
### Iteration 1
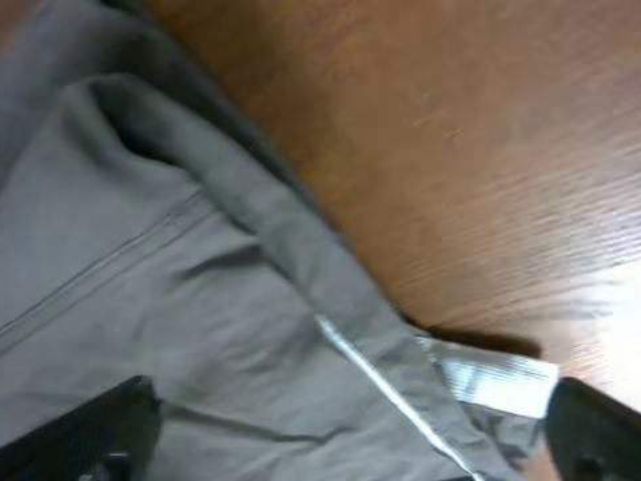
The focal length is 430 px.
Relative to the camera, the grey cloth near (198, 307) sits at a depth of 208 millimetres.
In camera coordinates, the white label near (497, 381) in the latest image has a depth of 196 millimetres.

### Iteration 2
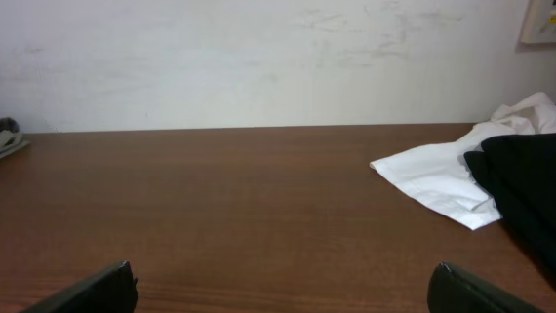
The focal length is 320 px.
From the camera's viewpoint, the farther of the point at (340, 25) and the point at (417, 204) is the point at (340, 25).
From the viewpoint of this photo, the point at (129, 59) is 608 millimetres away.
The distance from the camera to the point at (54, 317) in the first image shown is 222 millimetres.
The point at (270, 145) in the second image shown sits 570 millimetres from the camera.
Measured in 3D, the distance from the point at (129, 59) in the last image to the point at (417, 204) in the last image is 563 millimetres.
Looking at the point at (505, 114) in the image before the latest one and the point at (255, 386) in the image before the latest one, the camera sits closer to the point at (505, 114) in the image before the latest one.
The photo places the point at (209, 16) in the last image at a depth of 557 millimetres.
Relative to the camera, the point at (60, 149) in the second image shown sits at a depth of 618 millimetres.
